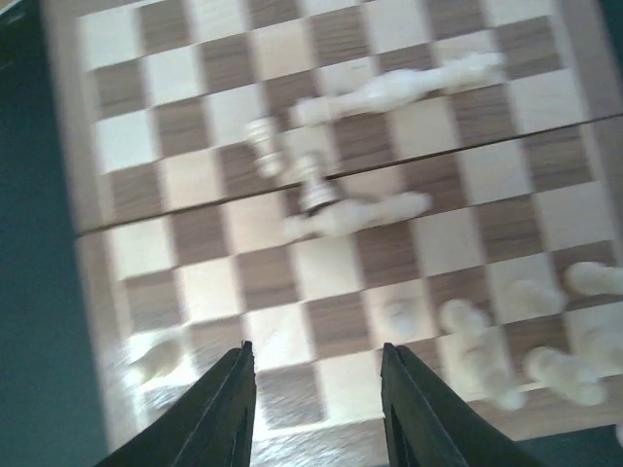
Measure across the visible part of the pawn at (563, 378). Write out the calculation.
True size ≈ 1.7 cm
Edge pixels: (556, 392), (577, 357)
Size in the image = sqrt((577 - 556)^2 + (392 - 357)^2) = 41 px
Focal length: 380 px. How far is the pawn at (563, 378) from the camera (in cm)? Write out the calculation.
Depth = focal length * true size / size in the image = 380 * 1.7 / 41 = 15.8 cm
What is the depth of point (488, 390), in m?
0.160
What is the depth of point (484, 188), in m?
0.188
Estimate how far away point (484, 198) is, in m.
0.188
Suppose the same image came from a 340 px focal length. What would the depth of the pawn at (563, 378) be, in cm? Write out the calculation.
Depth = focal length * true size / size in the image = 340 * 1.7 / 41 = 14.1 cm
